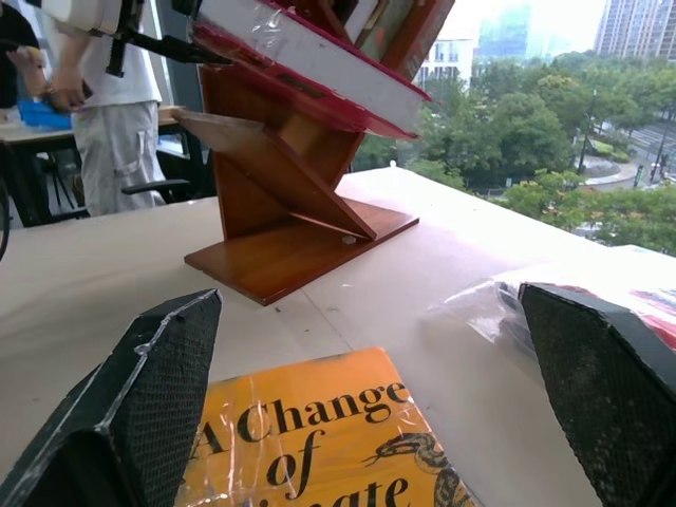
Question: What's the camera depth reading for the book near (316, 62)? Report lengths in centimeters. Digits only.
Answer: 29.8

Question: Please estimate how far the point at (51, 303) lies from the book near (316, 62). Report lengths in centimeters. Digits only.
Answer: 37.0

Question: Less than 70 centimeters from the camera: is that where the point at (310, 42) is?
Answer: yes

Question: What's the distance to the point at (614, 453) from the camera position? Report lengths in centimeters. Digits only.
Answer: 6.7

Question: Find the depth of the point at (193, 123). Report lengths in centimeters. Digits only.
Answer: 40.4

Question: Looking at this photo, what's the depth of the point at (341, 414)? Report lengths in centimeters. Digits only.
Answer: 23.8

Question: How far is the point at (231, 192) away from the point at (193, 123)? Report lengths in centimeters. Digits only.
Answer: 12.2

